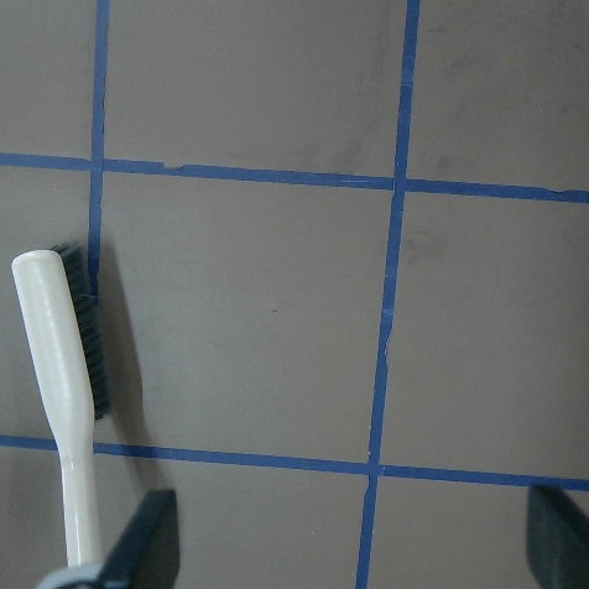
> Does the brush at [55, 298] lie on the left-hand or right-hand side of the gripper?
left
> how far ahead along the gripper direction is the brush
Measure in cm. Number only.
26.2
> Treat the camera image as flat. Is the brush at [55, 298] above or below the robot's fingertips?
above
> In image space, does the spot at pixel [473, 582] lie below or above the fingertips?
below
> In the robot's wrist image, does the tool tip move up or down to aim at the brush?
up
